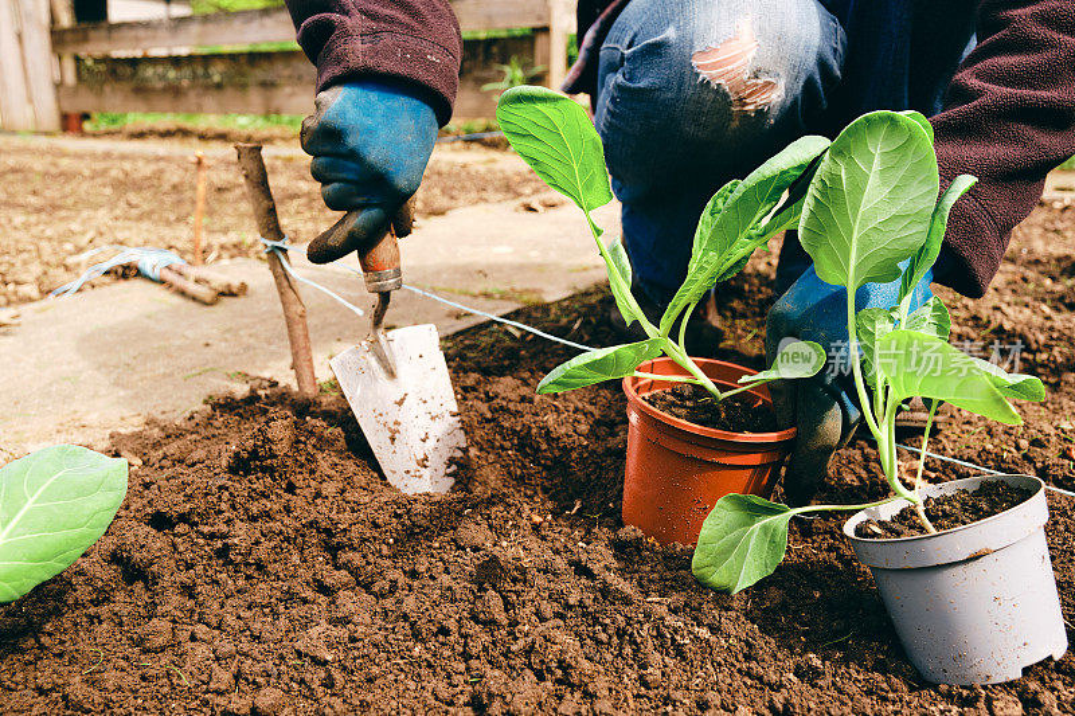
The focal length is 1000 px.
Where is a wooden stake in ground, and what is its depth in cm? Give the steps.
Position in the image: (276, 265)
Opposite edges: (246, 144), (311, 396)
Apparent size = sqrt((311 - 246)^2 + (396 - 144)^2) = 260 px
Actual size ≈ 20.6 cm
Depth = focal length * actual size / apparent size = 1000 * 20.6 / 260 = 79.2 cm
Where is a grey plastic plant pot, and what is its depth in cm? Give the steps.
Position in the image: (970, 590)
Opposite edges: (860, 512), (1062, 654)
Apparent size = sqrt((1062 - 860)^2 + (654 - 512)^2) = 247 px
Actual size ≈ 13.1 cm
Depth = focal length * actual size / apparent size = 1000 * 13.1 / 247 = 53.0 cm
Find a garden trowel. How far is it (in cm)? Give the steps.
Position in the image: (401, 379)
Opposite edges: (358, 212), (422, 489)
Apparent size = sqrt((422 - 358)^2 + (489 - 212)^2) = 284 px
Actual size ≈ 21.2 cm
Depth = focal length * actual size / apparent size = 1000 * 21.2 / 284 = 74.6 cm
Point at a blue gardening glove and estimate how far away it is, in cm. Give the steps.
Position in the image: (833, 380)
Opposite edges: (796, 504), (839, 286)
Apparent size = sqrt((839 - 796)^2 + (504 - 286)^2) = 222 px
Actual size ≈ 13.7 cm
Depth = focal length * actual size / apparent size = 1000 * 13.7 / 222 = 61.7 cm
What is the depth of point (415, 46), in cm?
71.2
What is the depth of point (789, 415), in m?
0.61
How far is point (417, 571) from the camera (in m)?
0.62
